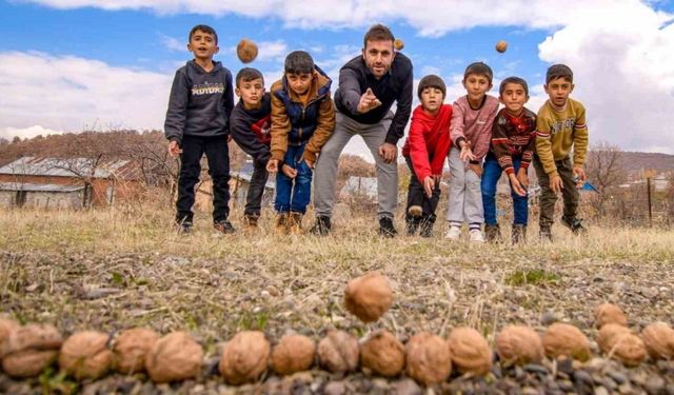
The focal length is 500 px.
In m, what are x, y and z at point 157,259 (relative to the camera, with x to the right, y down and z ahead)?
(-1.06, 0.37, 2.96)

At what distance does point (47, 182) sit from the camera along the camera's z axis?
3441cm

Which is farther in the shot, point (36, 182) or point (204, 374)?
point (36, 182)

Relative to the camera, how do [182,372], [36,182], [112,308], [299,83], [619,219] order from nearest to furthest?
[182,372] → [112,308] → [299,83] → [619,219] → [36,182]

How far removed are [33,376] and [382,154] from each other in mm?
4047

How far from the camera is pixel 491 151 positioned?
5.26 m

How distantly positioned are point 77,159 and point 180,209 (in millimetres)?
15658

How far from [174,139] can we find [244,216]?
1060mm

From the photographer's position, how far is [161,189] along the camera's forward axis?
8.88 meters

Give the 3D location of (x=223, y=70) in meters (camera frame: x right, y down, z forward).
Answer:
(-1.21, -1.36, 5.36)

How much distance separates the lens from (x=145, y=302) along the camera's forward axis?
1.96m

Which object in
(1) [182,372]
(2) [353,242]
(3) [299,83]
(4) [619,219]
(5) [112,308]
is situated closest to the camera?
(1) [182,372]

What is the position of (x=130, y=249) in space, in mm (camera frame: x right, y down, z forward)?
(-1437, 358, 3482)

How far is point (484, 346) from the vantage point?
4.42 ft

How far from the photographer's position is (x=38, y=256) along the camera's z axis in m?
2.82

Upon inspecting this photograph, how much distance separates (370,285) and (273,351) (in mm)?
314

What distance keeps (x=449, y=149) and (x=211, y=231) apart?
260 centimetres

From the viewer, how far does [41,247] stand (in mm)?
3570

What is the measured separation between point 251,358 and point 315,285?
99 centimetres

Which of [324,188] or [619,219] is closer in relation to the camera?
[324,188]

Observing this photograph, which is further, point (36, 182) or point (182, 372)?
point (36, 182)

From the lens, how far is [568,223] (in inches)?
228

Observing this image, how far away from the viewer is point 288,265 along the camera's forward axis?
2838 millimetres
